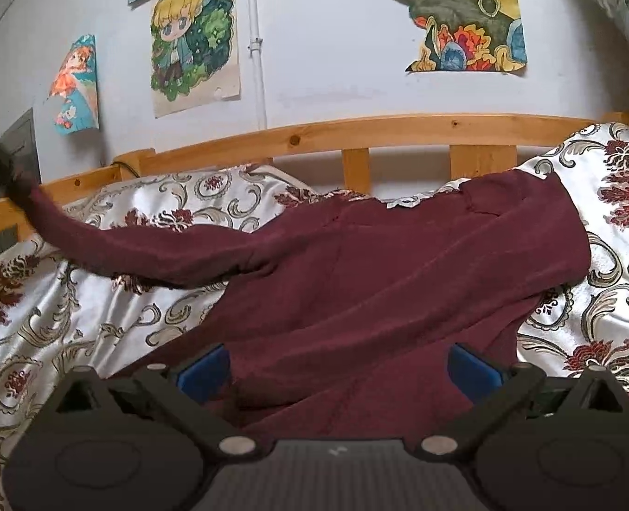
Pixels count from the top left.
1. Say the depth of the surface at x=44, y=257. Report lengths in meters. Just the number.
0.416
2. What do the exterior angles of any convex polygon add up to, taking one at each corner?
They add up to 360 degrees.
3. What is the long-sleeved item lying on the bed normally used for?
Wearing on the upper body
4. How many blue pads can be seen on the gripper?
There are two blue pads on the gripper.
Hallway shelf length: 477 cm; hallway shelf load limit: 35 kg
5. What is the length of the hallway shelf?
477 cm
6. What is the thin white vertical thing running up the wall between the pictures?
A pipe or cable conduit
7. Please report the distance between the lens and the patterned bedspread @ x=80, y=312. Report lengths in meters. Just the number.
0.369
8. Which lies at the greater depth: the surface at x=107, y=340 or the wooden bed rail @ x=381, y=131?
wooden bed rail @ x=381, y=131
